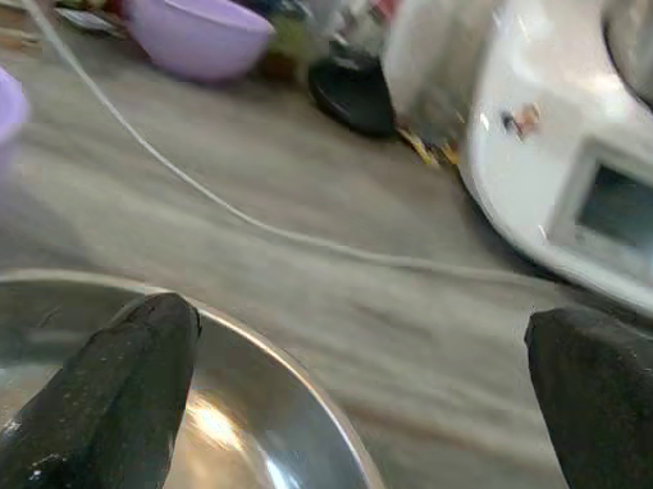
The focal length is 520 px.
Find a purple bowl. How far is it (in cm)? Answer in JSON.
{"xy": [210, 41], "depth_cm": 43.2}
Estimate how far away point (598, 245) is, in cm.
35.5
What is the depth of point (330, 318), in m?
0.256
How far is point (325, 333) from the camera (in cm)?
24.3
